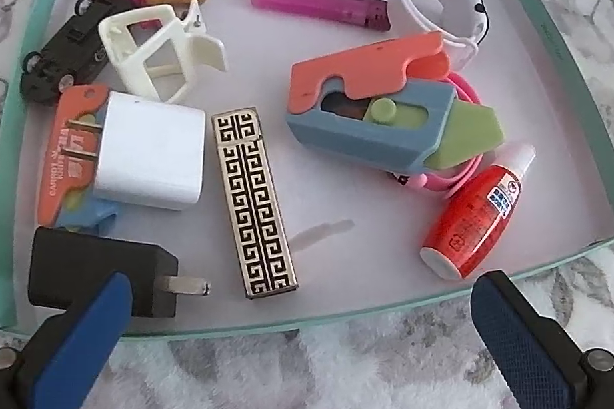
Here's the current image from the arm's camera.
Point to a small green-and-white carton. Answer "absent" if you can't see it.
absent
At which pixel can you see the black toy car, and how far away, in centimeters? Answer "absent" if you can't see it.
<64, 56>, 18.4 cm
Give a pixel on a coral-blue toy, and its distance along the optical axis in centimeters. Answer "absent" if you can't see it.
<377, 102>, 15.8 cm
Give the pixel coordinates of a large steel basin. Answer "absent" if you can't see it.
absent
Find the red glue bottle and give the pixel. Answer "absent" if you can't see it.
<474, 216>
